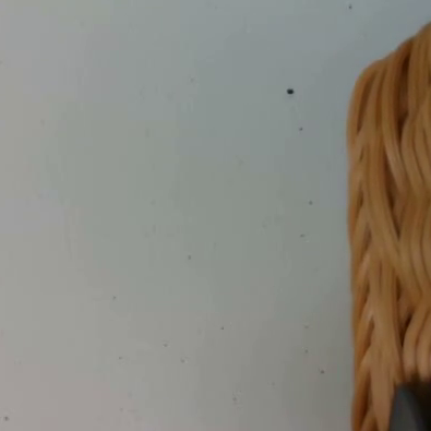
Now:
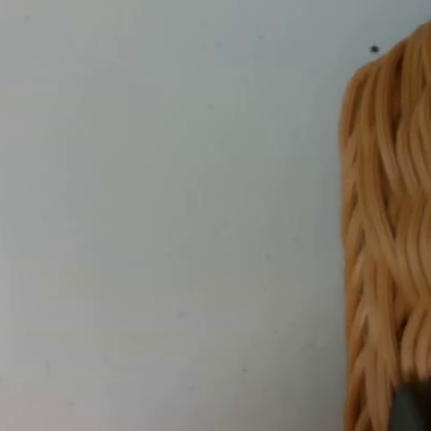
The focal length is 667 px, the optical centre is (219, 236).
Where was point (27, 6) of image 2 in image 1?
[6, 60]
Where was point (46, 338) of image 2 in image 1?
[11, 312]
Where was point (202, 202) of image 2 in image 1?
[138, 212]
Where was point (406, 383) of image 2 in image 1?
on the gripper
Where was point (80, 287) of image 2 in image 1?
[39, 274]
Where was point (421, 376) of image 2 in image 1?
on the gripper
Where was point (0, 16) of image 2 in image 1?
out of view
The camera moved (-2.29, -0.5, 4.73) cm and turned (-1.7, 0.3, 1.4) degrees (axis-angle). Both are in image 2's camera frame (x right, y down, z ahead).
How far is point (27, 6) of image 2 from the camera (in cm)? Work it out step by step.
Same point in image 1: (6, 60)
Lens distortion: small
Without the rotation = (6, 60) rotated by (1.7, -0.3, -1.4) degrees = (-4, 44)
Disparity in y = 44 - 6 = 38 px
Pixels from centre = 44 - 236 = -192 px
Depth = (focal length × move down - pixels from centre × move ahead) / disparity = (667 × (-0.5) - (-192) × 4.73) / 38 = (-333.5 - (-908.16)) / 38 = 574.66 / 38 = 15.1 cm
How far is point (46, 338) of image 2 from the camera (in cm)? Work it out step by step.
Same point in image 1: (11, 312)
Lens distortion: small
Without the rotation = (11, 312) rotated by (1.7, -0.3, -1.4) degrees = (9, 297)
Disparity in y = 297 - 338 = -41 px
Pixels from centre = 297 - 236 = 61 px
Depth = (focal length × move down - pixels from centre × move ahead) / disparity = (667 × (-0.5) - 61 × 4.73) / (-41) = (-333.5 - 288.53) / (-41) = -622.03 / (-41) = 15.2 cm
